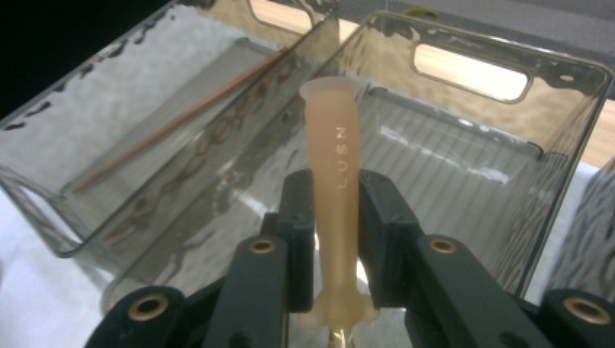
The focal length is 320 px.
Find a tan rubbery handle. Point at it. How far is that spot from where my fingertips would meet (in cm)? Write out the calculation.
Where the fingertips would meet: pixel (332, 192), depth ≈ 11.2 cm
Tan rubbery handle: pixel (343, 308), depth ≈ 8.2 cm
Forward = object depth − fingertip depth = 8.2 − 11.2 = -3.0 cm
Right of the fingertips ≈ 0.0 cm
Down from the fingertips ≈ 2.8 cm
Total distance = √(forward² + right² + down²) = √((-3.0)² + 0.0² + 2.8²) = 4.1 cm
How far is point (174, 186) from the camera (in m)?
0.198
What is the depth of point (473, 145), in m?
0.250
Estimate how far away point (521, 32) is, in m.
1.294
